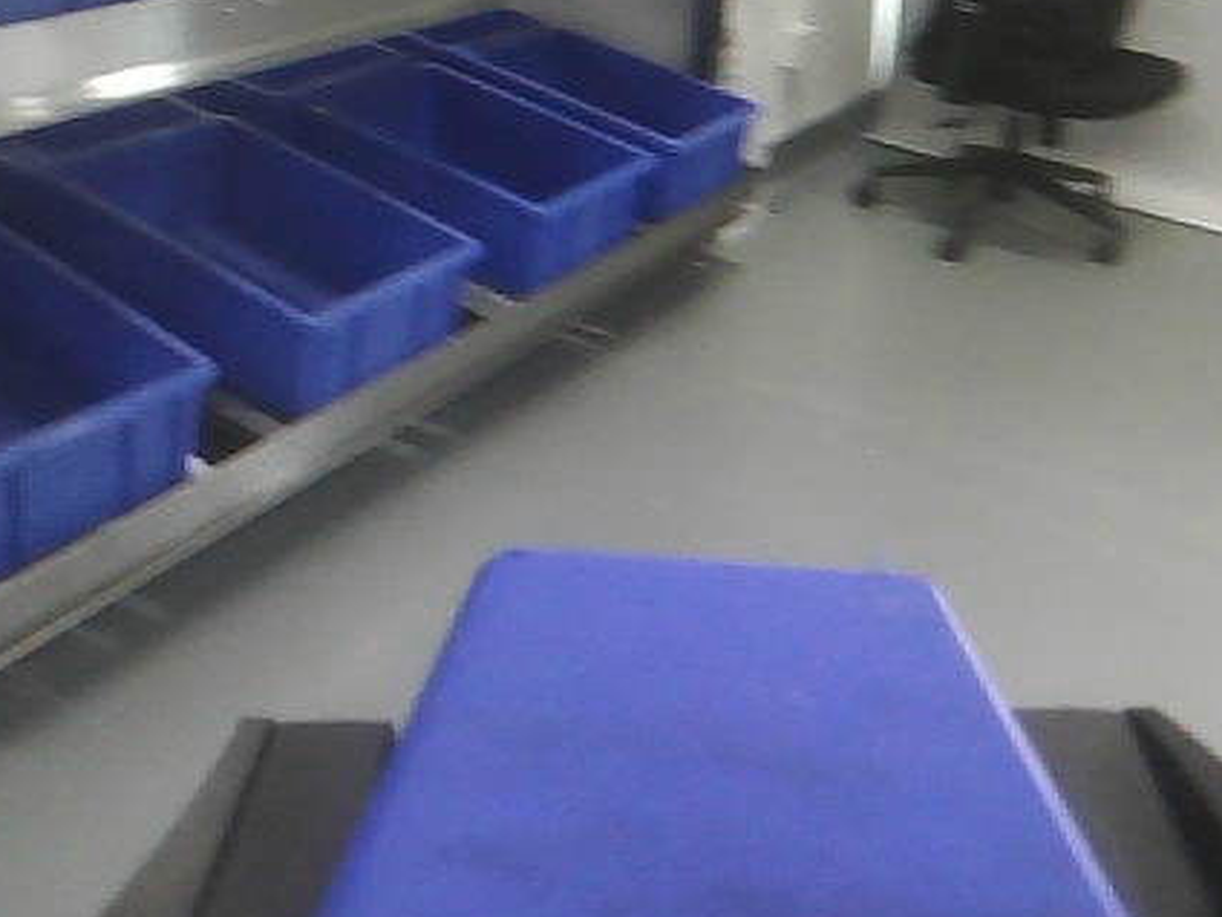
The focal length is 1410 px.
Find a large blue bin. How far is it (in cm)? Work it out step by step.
Location: (716, 875)
Edges: (347, 857), (1090, 857)
Size in pixels = 1090 − 347 = 743 px
Real size ≈ 4.2 cm
Depth = focal length × real size ÷ size in pixels = 1410 × 4.2 ÷ 743 = 8.0 cm
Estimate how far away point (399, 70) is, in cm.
235.1
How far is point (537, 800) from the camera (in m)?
0.085
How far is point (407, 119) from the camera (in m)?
2.404
